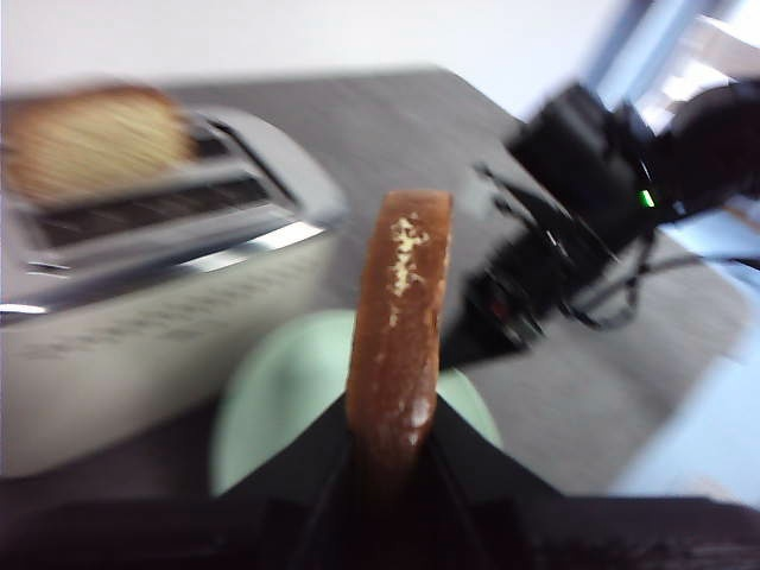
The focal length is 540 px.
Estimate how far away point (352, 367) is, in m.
0.10
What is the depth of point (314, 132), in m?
0.82
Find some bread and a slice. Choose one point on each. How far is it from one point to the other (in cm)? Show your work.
Bread: pixel (397, 309), depth ≈ 9.9 cm
Slice: pixel (89, 143), depth ≈ 33.1 cm
Gap in the image plane ≈ 20.6 cm
Depth gap = 33.1 - 9.9 = 23.2 cm
Total distance = sqrt(gap in the image plane^2 + depth gap^2) = sqrt(20.6^2 + 23.2^2) = 31.0 cm
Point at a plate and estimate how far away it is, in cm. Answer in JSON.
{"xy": [273, 404], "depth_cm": 39.5}
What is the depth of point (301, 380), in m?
0.41
